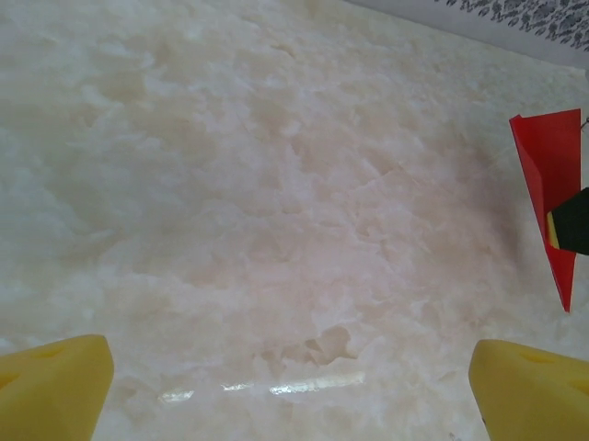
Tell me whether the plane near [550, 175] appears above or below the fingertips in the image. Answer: above
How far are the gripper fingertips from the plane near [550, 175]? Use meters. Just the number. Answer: 0.329
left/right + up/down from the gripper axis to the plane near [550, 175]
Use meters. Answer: right by 0.229, then down by 0.029
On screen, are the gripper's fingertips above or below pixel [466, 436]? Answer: above
